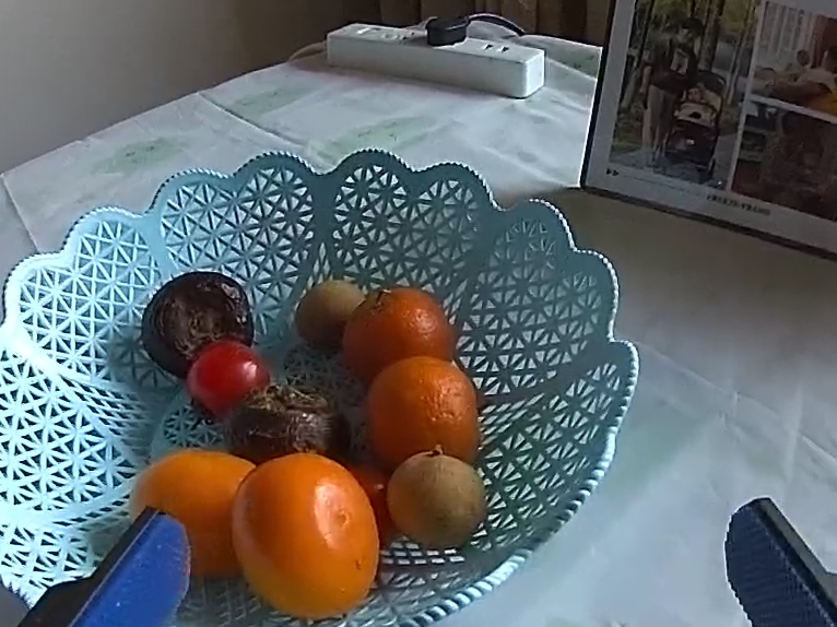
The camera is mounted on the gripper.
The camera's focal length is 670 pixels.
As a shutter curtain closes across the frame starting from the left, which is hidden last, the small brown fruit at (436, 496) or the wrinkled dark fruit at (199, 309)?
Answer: the small brown fruit
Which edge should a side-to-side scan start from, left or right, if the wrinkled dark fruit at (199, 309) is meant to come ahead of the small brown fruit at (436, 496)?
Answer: left
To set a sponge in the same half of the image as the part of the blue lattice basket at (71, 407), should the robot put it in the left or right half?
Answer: left
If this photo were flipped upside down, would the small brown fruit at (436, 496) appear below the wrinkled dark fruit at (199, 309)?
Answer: no
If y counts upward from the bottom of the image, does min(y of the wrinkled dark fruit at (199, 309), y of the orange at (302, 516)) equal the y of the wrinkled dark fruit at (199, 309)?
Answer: no
